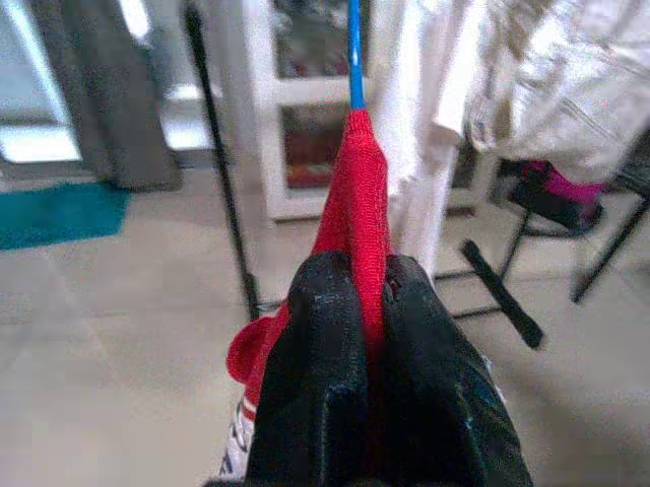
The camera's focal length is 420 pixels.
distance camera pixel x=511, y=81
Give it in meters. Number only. 0.665
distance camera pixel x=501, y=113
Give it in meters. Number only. 0.702
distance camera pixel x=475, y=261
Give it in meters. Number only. 1.140
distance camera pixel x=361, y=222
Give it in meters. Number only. 0.080
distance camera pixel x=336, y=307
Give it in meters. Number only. 0.068
